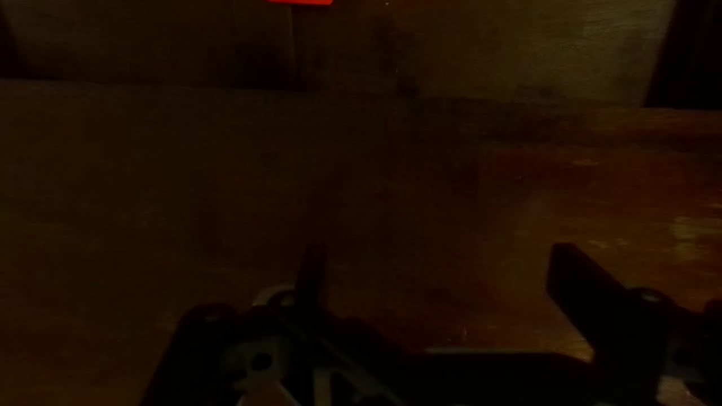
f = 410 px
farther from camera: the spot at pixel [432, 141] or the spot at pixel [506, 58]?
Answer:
the spot at pixel [506, 58]
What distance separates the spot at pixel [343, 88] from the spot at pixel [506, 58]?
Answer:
18.2 cm
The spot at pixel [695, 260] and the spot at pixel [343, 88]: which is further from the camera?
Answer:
the spot at pixel [343, 88]
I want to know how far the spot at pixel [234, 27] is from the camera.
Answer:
46.5 cm
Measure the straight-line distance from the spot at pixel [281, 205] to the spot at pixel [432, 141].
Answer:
12.9 cm
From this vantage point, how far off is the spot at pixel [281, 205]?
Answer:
33.2 cm
